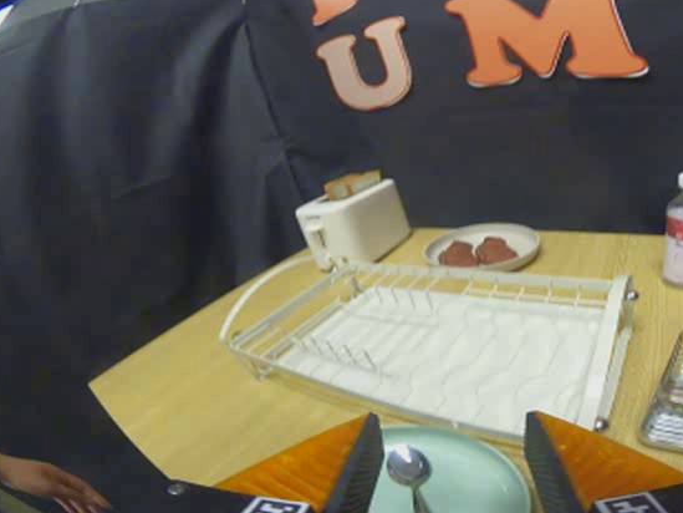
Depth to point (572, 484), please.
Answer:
0.074 meters
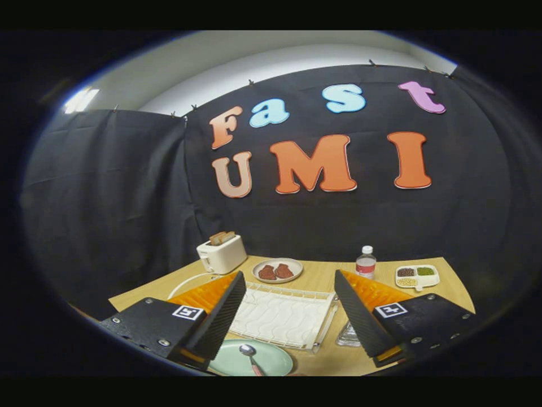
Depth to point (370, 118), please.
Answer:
0.562 meters
